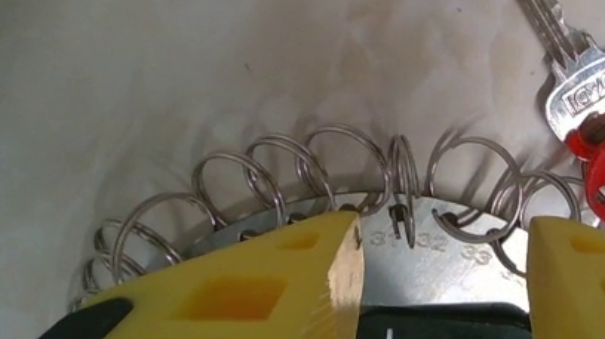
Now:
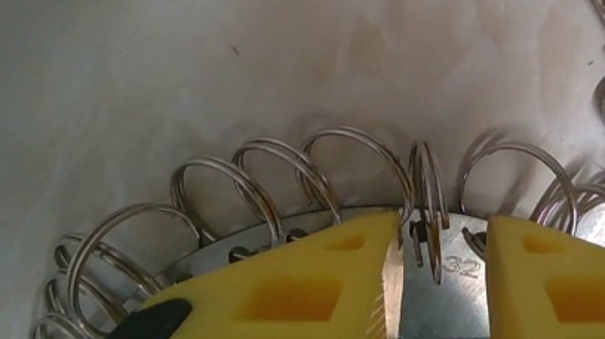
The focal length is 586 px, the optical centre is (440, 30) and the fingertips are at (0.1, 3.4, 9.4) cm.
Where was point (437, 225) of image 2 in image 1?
[412, 207]
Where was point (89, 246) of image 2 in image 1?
[127, 229]
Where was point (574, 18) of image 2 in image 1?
[518, 37]
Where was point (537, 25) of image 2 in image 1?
[489, 43]
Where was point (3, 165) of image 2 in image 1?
[51, 163]
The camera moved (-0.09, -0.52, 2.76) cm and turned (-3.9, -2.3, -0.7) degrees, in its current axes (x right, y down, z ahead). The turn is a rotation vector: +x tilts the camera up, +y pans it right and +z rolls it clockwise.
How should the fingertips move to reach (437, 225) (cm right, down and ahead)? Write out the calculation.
Match in image 1: (412, 207)
Lens distortion: small
With the camera's turn undone = (412, 207) rotated by (3.9, 2.3, 0.7) degrees = (434, 164)
Disparity in y = 164 − 225 = -61 px
Pixels from centre = 164 − 30 = 134 px
Depth = (focal length × move down − pixels from centre × move ahead) ÷ disparity = (586 × (-0.52) − 134 × 2.76) ÷ (-61) = (-304.72 − 369.84) ÷ (-61) = -674.56 ÷ (-61) = 11.1 cm
Right of the camera = (x − centre x) × depth ÷ focal length = (437 − 440) × 11.1 ÷ 586 = -0.1 cm
Down from the camera = (y − centre y) × depth ÷ focal length = (225 − 30) × 11.1 ÷ 586 = 3.7 cm
Offset = (right, down, depth) − fingertips = (-0.1, 3.7, 11.1) − (0.1, 3.4, 9.4) = (-0.2, 0.3, 1.7) cm
Would closing now pinch that exact spot? maybe
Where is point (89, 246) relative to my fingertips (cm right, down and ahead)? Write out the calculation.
Match in image 1: (127, 229)
Lens distortion: small
With the camera's turn undone = (127, 229) rotated by (3.9, 2.3, 0.7) degrees = (160, 178)
Disparity in x = 160 − 89 = 71 px
Pixels from centre = 160 − 440 = -280 px
Depth = (focal length × move right − pixels from centre × move ahead) ÷ disparity = (586 × (-0.09) − (-280) × 2.76) ÷ 71 = (-52.74 − (-772.8)) ÷ 71 = 720.06 ÷ 71 = 10.1 cm
Right of the camera = (x − centre x) × depth ÷ focal length = (89 − 440) × 10.1 ÷ 586 = -6.0 cm
Down from the camera = (y − centre y) × depth ÷ focal length = (246 − 30) × 10.1 ÷ 586 = 3.7 cm
Offset = (right, down, depth) − fingertips = (-6.0, 3.7, 10.1) − (0.1, 3.4, 9.4) = (-6.1, 0.3, 0.7) cm
Would closing now pinch that exact spot? no
